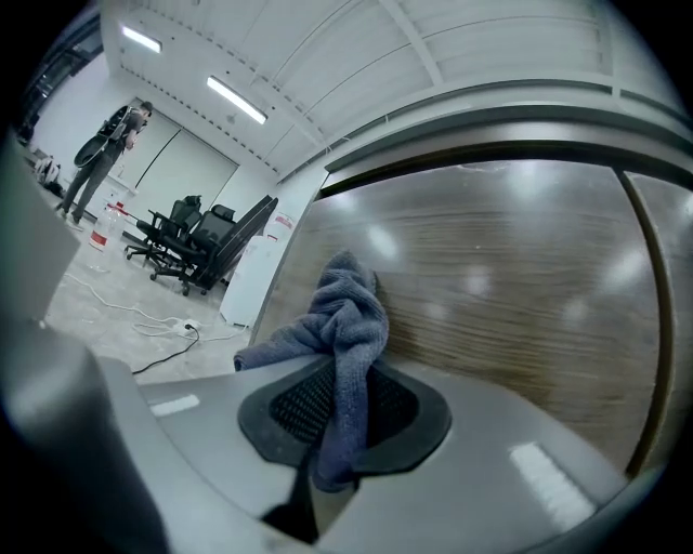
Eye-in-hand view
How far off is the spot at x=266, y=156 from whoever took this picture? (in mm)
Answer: 2740 mm.
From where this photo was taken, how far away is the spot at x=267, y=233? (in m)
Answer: 1.395 m.
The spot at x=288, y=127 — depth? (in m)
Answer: 1.980 m.
